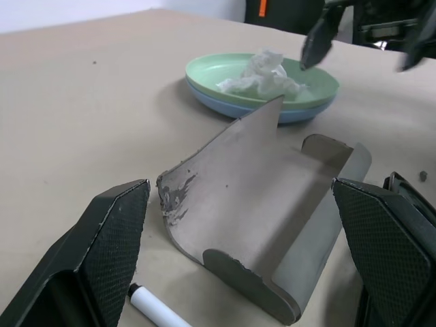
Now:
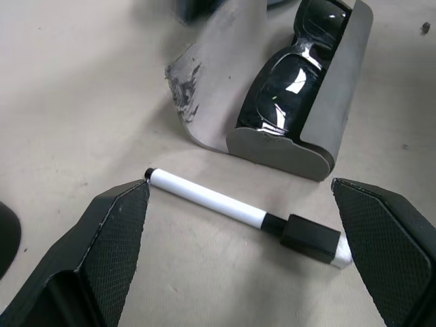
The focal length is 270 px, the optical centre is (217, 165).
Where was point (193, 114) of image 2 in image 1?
[180, 217]
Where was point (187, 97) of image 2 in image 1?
[176, 203]
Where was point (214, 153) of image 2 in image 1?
[190, 261]
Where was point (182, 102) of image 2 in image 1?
[169, 207]
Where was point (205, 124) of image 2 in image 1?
[190, 228]
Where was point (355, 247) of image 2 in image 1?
on the gripper
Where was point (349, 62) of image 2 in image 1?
hidden
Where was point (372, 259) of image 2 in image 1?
on the gripper
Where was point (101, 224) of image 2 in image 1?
on the gripper
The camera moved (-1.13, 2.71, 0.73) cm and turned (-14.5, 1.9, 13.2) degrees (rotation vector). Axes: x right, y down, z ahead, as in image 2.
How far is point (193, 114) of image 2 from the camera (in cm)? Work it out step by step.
Same point in image 1: (180, 217)
Lens distortion: small
Without the rotation = (180, 217) rotated by (14.5, -1.9, -13.2) degrees = (177, 157)
Parallax in y = 157 - 114 = 43 px
Pixels from centre = 157 - 165 = -8 px
Depth = (focal length * move down - pixels from centre * move ahead) / parallax = (270 * 2.71 - (-8) * 0.73) / 43 = (731.7 - (-5.84)) / 43 = 737.54 / 43 = 17.2 cm
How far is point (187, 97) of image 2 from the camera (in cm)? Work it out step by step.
Same point in image 1: (176, 203)
Lens distortion: small
Without the rotation = (176, 203) rotated by (14.5, -1.9, -13.2) degrees = (169, 144)
Parallax in y = 144 - 97 = 47 px
Pixels from centre = 144 - 165 = -21 px
Depth = (focal length * move down - pixels from centre * move ahead) / parallax = (270 * 2.71 - (-21) * 0.73) / 47 = (731.7 - (-15.33)) / 47 = 747.03 / 47 = 15.9 cm
